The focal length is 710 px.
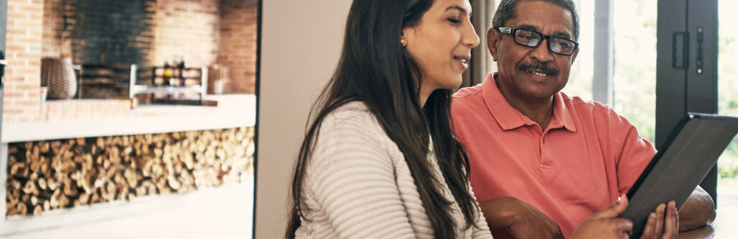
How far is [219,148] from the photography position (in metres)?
6.18

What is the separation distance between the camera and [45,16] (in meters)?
5.62

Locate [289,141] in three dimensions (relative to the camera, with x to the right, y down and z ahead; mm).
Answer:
(-350, 96, 3112)

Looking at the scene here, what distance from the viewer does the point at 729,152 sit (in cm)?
244

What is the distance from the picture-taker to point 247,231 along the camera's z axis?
188 inches

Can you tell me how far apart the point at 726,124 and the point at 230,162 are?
5584mm

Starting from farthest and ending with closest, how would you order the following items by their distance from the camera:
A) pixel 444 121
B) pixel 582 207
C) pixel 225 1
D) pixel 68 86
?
pixel 225 1
pixel 68 86
pixel 582 207
pixel 444 121

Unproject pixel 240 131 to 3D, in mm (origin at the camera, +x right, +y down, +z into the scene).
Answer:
(-1163, 107, 6418)

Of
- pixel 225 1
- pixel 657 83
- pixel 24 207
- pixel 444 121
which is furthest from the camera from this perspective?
pixel 225 1

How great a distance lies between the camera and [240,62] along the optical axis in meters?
7.32

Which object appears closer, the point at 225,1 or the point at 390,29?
the point at 390,29

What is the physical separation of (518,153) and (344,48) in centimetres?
64

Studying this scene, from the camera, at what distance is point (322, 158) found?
99cm

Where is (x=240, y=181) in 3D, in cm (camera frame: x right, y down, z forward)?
(-117, 56, 648)

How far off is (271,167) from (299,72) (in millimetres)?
449

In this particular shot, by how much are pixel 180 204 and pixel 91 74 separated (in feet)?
4.49

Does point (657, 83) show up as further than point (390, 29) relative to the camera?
Yes

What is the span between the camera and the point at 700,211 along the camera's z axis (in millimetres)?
1551

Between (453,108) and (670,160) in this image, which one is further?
(453,108)

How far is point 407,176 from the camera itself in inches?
40.6

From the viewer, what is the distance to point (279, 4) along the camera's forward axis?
10.1 feet

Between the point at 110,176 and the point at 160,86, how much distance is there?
1391 mm

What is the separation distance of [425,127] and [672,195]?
395 mm
